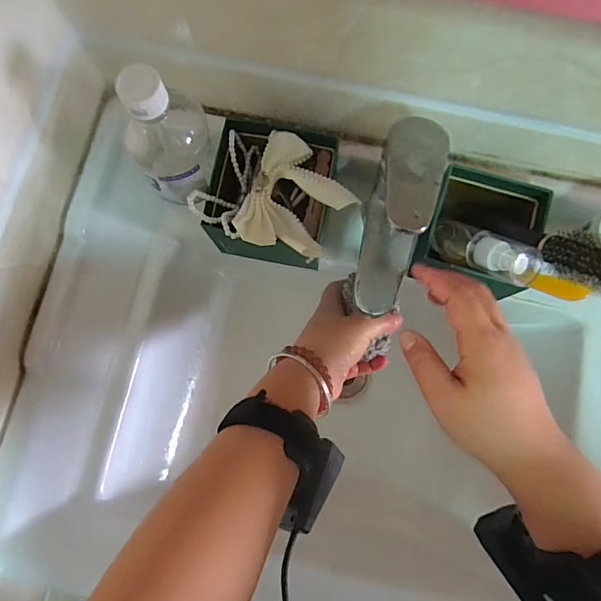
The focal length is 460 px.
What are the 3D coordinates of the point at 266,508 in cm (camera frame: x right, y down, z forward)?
(-2.0, 12.3, 27.2)

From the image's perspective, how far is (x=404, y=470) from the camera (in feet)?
1.69

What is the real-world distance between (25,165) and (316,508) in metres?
0.35

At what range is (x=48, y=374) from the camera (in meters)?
0.42

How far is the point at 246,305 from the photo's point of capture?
0.54 m

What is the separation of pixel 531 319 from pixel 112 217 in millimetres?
435

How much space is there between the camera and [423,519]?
1.607 feet

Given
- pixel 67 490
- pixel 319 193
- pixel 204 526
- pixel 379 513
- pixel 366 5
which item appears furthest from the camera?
pixel 379 513

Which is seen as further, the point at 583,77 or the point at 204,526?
the point at 583,77

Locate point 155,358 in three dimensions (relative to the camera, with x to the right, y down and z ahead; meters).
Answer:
(-0.147, 0.059, 0.464)

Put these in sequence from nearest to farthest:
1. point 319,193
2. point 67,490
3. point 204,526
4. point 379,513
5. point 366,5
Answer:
1. point 204,526
2. point 366,5
3. point 319,193
4. point 67,490
5. point 379,513

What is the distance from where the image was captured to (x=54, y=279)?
0.43 meters

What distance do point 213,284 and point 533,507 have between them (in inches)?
14.48

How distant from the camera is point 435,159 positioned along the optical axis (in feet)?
0.98

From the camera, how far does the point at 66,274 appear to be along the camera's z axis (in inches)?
16.99

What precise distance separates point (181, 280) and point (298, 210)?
5.91 inches

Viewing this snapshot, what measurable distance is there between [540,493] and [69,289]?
0.41 m

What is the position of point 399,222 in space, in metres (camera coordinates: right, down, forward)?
(0.058, -0.046, 0.270)

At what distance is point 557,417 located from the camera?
1.453 ft

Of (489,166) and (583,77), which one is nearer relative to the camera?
(583,77)

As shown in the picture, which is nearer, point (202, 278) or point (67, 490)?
point (67, 490)

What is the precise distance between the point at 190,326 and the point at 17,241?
0.18 meters

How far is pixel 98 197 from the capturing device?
1.448 ft
